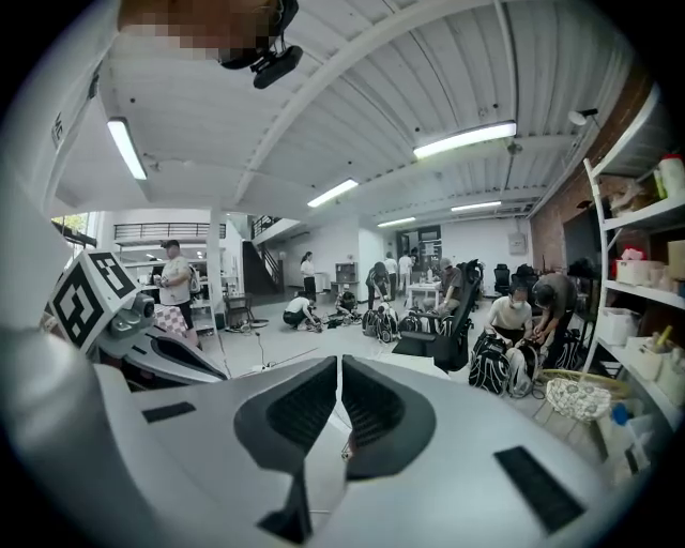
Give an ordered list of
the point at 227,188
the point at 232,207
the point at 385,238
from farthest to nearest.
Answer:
the point at 385,238 → the point at 232,207 → the point at 227,188

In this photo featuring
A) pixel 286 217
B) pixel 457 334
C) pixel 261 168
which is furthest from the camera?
pixel 286 217

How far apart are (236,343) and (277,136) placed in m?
2.840

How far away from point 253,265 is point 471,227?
710.9cm

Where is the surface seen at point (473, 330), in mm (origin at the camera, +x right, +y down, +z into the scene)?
(2245, 935, 2253)

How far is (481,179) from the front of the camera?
2.365 meters

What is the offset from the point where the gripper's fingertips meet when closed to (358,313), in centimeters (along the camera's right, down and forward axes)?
(31.7, 71.6, 316.3)

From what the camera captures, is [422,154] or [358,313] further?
[358,313]

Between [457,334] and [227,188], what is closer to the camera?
[457,334]

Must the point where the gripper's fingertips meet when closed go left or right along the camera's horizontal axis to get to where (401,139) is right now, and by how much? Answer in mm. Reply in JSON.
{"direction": "right", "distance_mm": 788}

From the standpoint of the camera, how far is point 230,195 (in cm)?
264.3

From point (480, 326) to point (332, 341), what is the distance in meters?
2.630

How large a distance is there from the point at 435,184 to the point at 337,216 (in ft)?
8.809

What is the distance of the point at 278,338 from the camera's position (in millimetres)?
2369

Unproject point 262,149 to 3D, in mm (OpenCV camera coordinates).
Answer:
(-963, -1521, 1525)

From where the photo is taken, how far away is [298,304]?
2764mm

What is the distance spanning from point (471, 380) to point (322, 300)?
4.172 metres

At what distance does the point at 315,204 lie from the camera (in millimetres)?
2864

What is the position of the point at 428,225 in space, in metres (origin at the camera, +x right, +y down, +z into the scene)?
(2.660, -1.573, 4.550)

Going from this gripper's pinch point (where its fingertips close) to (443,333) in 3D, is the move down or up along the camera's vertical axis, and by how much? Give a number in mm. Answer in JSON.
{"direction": "down", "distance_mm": 720}

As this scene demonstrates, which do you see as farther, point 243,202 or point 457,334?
point 243,202

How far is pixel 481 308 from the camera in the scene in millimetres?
3257

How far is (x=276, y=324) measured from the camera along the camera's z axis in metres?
2.970

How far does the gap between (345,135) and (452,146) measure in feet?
4.141

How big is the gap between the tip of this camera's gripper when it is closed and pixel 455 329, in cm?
112.5

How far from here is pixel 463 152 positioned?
1.660m

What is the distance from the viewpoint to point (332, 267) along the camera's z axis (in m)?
4.909
